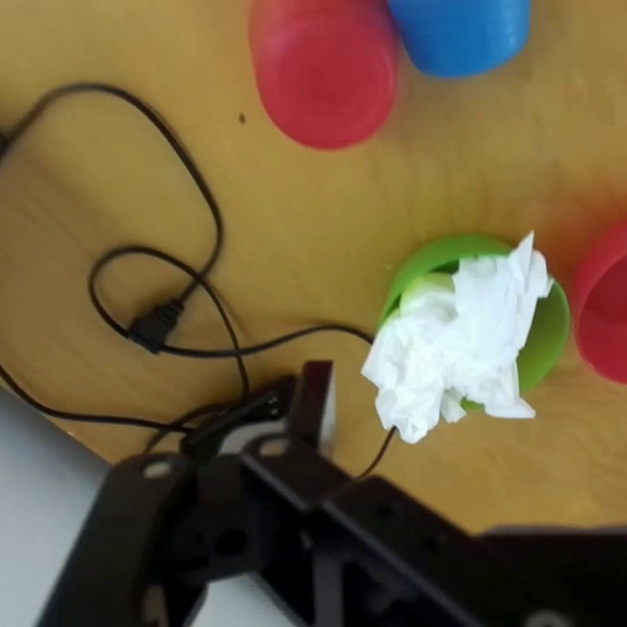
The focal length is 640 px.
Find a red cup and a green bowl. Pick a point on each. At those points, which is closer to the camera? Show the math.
Red cup: at (326, 50), depth ≈ 24.9 cm
Green bowl: at (437, 258), depth ≈ 36.4 cm
Depths: 24.9 < 36.4
Closer: red cup
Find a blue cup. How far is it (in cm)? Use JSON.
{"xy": [465, 36], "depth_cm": 26.1}
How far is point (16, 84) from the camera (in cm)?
32.4
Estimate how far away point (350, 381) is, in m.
0.461
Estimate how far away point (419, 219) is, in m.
0.389
